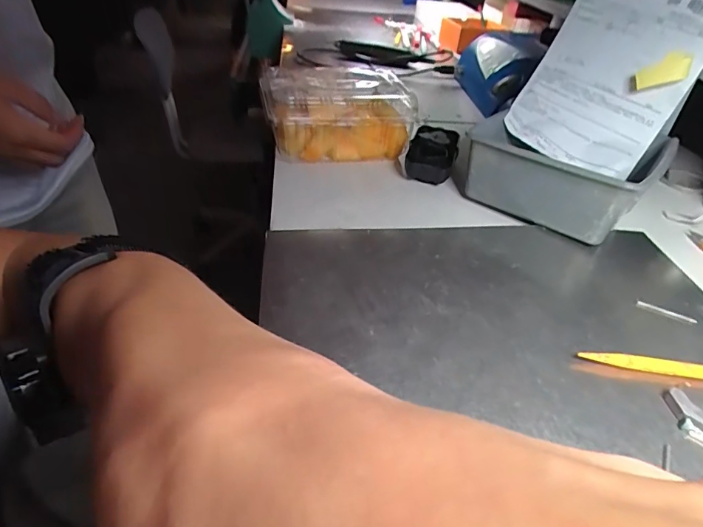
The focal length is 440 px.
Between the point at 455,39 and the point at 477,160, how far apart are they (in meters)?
0.824

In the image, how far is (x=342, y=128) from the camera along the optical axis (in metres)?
0.483

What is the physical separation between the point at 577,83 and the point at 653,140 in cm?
10.6

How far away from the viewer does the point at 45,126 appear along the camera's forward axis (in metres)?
0.388

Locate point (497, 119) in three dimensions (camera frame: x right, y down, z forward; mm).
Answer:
(161, -159, 481)

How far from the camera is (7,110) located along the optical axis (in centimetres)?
35.9

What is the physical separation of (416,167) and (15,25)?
1.421 feet

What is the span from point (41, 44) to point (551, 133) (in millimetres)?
563

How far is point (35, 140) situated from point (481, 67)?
0.639 m

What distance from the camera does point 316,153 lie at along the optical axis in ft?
1.698

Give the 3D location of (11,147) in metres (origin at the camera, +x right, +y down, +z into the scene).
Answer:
(-0.295, -0.100, 0.380)

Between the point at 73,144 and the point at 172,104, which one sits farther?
the point at 172,104

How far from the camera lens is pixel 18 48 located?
18.07 inches

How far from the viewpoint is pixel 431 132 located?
53.4cm

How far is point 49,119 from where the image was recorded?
0.392m

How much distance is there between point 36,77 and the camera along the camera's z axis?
18.87 inches

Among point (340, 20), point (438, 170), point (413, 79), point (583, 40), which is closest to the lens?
point (438, 170)

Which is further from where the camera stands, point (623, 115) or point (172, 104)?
point (172, 104)

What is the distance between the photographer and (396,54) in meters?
0.863

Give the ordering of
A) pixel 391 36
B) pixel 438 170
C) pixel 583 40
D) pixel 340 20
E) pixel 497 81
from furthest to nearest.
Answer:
pixel 340 20
pixel 391 36
pixel 497 81
pixel 583 40
pixel 438 170

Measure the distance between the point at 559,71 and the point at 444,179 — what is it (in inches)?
8.00

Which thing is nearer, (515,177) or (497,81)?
(515,177)

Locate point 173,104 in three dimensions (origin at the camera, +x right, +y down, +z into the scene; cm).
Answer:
(-55.8, -49.8, 136.7)
